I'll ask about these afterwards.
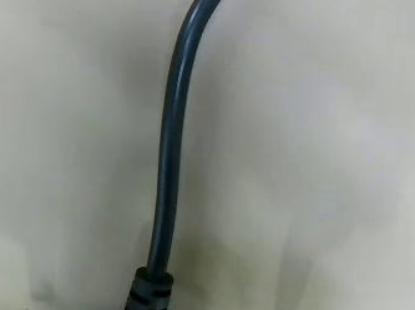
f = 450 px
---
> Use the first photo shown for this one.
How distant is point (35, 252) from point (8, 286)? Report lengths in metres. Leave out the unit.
0.020
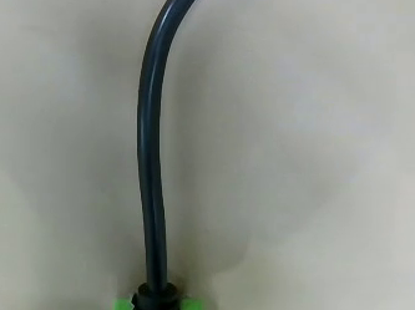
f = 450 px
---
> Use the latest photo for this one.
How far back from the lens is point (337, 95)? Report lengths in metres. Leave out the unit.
0.142
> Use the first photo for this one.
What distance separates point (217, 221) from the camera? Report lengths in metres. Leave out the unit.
0.149
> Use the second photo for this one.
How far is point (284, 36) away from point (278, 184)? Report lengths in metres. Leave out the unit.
0.047
